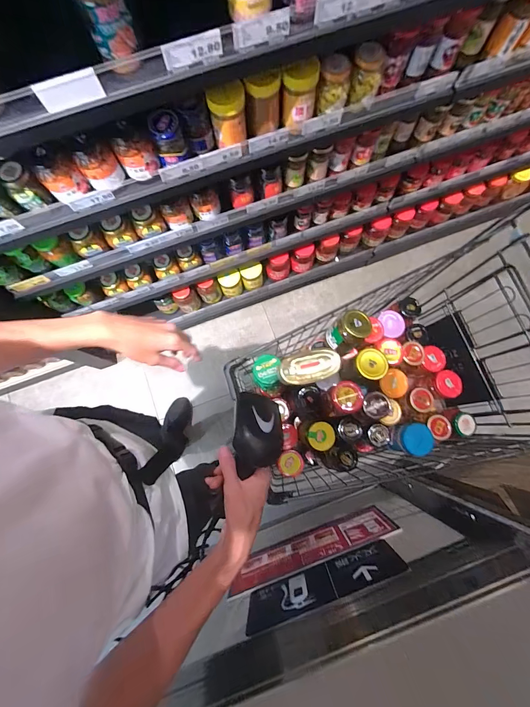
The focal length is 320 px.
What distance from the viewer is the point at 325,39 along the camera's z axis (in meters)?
0.516

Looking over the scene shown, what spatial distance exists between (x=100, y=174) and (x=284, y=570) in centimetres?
92.5

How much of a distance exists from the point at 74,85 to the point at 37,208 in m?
0.275

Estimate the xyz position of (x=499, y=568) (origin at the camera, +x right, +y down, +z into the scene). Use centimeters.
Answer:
(34.1, 31.2, 45.8)

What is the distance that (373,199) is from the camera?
106.0cm

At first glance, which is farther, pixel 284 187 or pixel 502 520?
pixel 284 187

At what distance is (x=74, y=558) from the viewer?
0.258 m

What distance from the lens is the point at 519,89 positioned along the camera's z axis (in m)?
0.795

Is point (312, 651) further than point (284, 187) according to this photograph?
No

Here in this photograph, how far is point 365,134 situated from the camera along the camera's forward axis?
2.526 feet

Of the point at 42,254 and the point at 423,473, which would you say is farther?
the point at 423,473

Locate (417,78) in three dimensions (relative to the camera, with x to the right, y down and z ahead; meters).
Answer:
(0.330, -0.595, 0.681)

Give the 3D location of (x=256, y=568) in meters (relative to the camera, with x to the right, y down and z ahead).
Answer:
(-0.020, 0.523, 0.767)

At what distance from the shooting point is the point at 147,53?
1.527 feet

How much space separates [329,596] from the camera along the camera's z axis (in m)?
0.542

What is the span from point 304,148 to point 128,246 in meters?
0.515

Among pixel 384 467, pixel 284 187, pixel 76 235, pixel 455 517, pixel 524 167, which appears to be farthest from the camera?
pixel 524 167

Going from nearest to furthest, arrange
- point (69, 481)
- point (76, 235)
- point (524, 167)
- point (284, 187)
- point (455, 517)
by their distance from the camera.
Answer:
point (69, 481) → point (455, 517) → point (76, 235) → point (284, 187) → point (524, 167)

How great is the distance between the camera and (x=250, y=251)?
3.601 ft

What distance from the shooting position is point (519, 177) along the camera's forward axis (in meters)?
1.194

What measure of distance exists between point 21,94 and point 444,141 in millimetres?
973

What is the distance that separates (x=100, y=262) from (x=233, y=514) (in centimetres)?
78.7

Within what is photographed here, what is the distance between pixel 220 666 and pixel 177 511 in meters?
0.248
